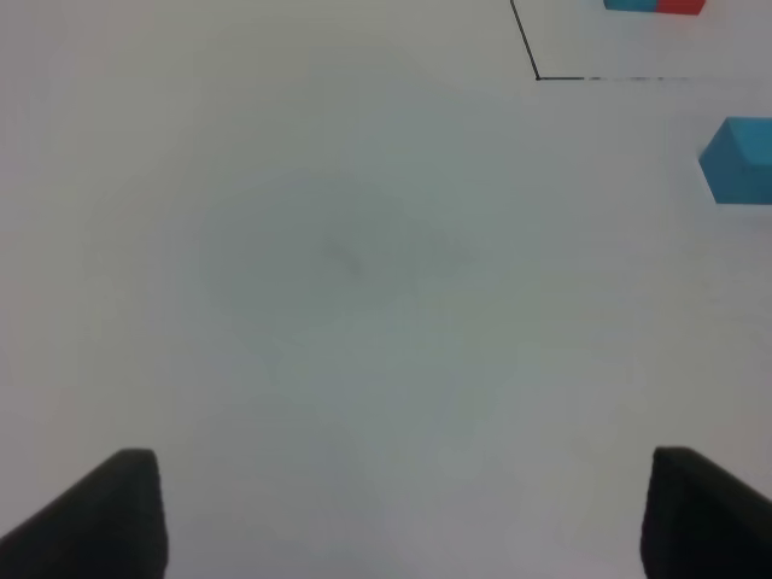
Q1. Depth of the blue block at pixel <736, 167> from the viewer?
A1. 44.9 cm

